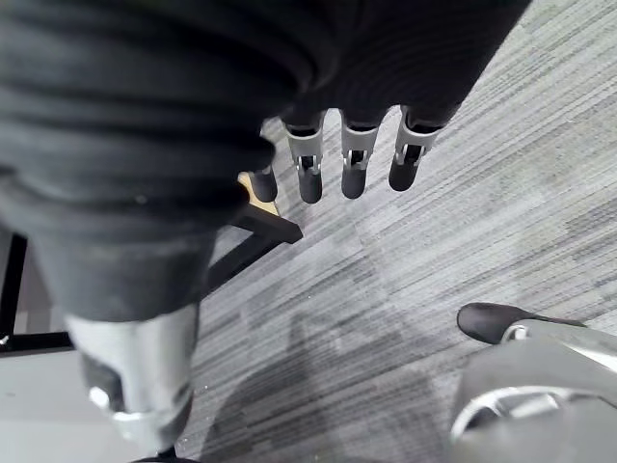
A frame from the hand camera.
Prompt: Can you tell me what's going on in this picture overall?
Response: This is a close view looking down past a robotic hand, with black and silver parts filling the upper left and more of it at the lower right. Beneath it is a grey floor with a streaky striped pattern. Part of a dark bar and a pale surface with a black frame show on the left side.

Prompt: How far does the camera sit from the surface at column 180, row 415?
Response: 9.5 centimetres

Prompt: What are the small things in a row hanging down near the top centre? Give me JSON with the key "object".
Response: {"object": "robotic fingertips with dark rounded ends"}

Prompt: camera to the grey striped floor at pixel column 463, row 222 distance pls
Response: 59.2 centimetres

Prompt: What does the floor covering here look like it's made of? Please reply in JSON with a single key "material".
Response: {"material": "carpet"}

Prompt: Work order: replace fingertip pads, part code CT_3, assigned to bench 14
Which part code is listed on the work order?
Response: The part code listed is CT_3.

